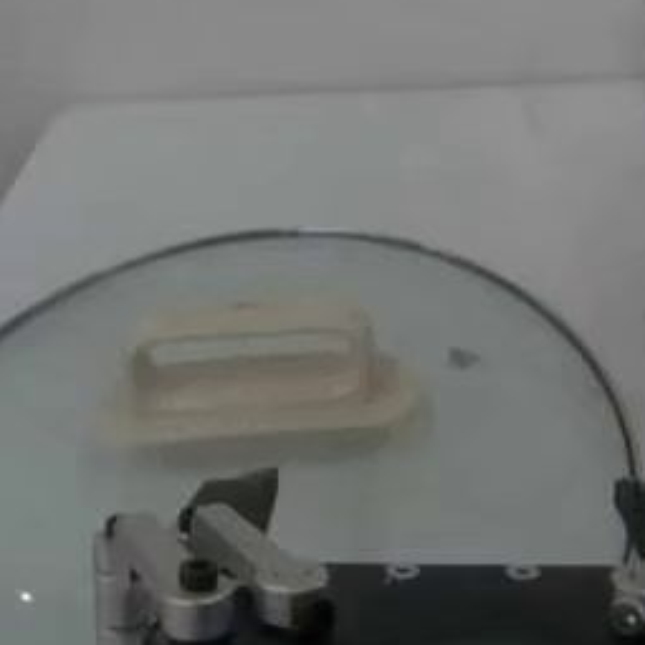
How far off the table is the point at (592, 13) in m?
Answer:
About 0.041 m
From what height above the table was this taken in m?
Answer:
About 0.239 m
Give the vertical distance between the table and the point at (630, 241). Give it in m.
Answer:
About 0.000 m
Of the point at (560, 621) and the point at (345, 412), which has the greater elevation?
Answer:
The point at (560, 621)
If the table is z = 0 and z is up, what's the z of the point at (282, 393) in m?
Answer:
About 0.038 m
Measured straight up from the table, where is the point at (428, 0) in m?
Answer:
About 0.054 m
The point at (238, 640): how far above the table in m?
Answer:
About 0.127 m
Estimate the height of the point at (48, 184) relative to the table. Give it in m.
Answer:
About 0.000 m
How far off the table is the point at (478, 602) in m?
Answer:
About 0.123 m
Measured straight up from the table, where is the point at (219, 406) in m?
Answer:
About 0.035 m
